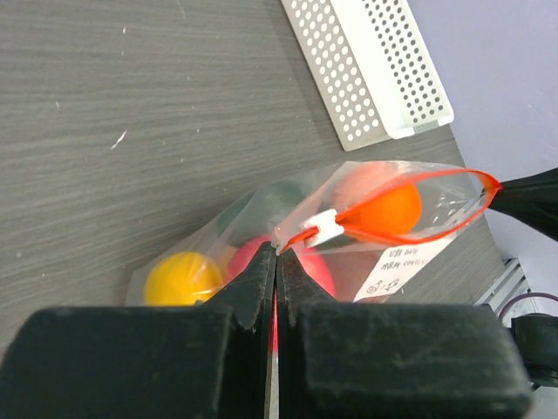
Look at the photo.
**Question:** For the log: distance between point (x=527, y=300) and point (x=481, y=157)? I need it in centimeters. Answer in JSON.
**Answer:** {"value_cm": 32.3}

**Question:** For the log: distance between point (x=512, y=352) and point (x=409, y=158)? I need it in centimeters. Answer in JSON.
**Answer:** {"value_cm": 61.6}

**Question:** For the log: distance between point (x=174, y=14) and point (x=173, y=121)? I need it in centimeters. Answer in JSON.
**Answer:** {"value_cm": 13.8}

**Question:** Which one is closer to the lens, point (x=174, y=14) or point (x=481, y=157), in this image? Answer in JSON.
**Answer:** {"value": "point (x=174, y=14)"}

